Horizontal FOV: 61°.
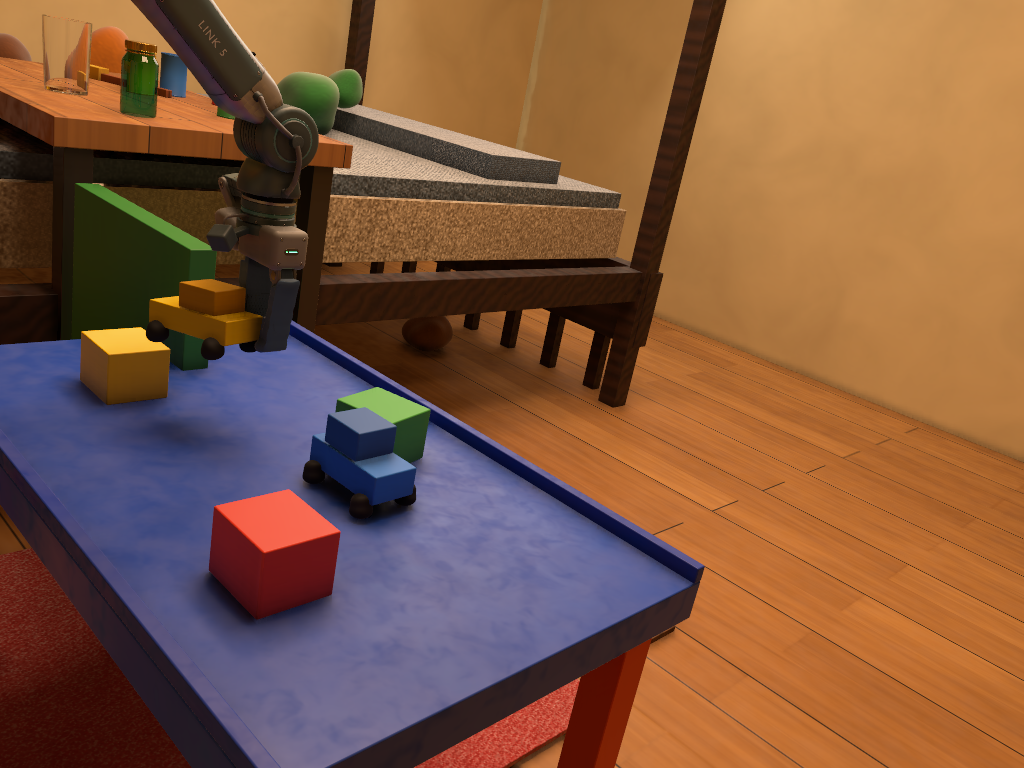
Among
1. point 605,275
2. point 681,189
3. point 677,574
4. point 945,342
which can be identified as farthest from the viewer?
point 681,189

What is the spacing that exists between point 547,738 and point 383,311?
111.3 centimetres

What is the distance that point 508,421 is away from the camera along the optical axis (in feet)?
8.93

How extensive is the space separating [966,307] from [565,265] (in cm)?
160.0

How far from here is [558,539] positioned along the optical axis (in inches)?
39.78

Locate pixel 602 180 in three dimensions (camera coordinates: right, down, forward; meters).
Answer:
(0.470, -1.058, 4.545)

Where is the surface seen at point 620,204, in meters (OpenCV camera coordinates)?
(0.556, -0.920, 4.482)

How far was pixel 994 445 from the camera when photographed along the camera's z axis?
3.38 metres

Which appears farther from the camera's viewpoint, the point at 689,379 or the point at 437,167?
the point at 689,379

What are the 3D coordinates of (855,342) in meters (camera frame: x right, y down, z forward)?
(1.458, -0.176, 3.712)

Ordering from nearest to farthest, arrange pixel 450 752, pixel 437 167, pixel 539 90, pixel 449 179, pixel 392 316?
pixel 450 752
pixel 392 316
pixel 449 179
pixel 437 167
pixel 539 90

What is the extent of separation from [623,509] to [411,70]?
273.8cm

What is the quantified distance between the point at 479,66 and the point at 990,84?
2.35 m

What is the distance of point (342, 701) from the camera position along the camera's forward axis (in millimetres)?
698

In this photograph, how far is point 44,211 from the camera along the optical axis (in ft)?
5.31

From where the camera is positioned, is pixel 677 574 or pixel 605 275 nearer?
pixel 677 574

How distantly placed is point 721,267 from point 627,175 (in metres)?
0.72

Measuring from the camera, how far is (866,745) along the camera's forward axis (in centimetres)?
158.5

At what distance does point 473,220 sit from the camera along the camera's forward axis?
2390mm

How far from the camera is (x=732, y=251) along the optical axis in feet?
13.35

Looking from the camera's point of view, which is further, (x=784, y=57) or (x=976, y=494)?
(x=784, y=57)

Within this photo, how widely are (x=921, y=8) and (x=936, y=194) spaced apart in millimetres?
717

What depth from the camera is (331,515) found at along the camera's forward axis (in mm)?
964
